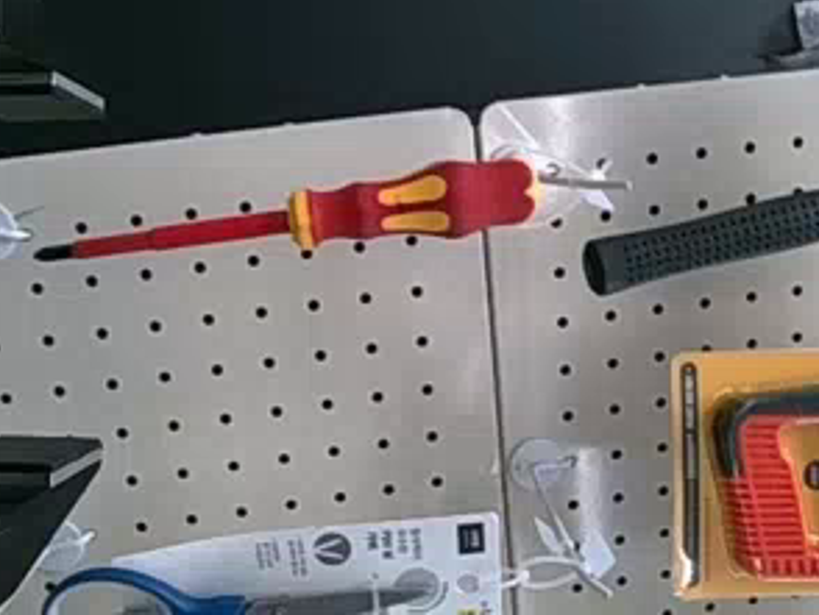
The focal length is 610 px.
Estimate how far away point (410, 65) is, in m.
0.349
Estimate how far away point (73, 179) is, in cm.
31.5
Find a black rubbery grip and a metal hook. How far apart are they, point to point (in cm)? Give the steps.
Black rubbery grip: at (739, 232), depth ≈ 26.1 cm
Metal hook: at (614, 187), depth ≈ 23.8 cm
Difference in the image plane ≈ 6.7 cm
Depth difference = 26.1 - 23.8 = 2.3 cm
Distance = √(difference in the image plane² + depth difference²) = √(6.7² + 2.3²) = 7.1 cm
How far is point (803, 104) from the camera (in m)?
0.343
